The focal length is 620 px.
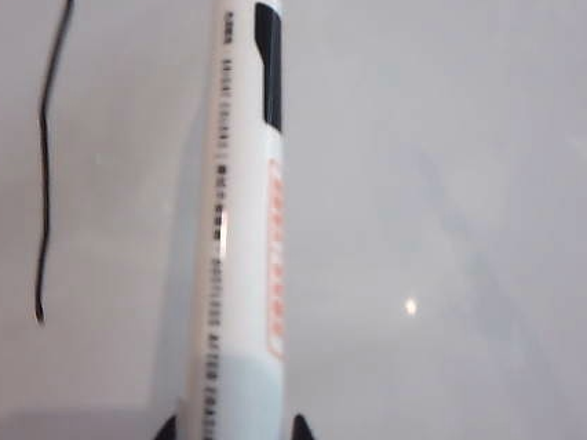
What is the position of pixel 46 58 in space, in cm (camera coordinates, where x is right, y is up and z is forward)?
(-8.0, 5.2, 20.1)

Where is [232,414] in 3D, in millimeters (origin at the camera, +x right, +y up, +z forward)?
(-9, -28, 92)

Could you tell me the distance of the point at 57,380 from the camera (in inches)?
9.80

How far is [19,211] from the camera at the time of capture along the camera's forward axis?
224mm

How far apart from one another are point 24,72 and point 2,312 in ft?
0.31

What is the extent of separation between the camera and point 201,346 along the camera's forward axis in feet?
0.31

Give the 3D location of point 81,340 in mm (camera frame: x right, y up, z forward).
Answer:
(-80, -45, 240)

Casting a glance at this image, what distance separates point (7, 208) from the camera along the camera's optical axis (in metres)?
0.23

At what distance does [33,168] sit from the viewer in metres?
0.22

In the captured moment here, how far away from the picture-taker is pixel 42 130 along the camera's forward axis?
0.691ft

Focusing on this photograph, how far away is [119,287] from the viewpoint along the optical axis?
228mm

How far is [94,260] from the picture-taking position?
226mm

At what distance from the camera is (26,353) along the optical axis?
0.811 feet
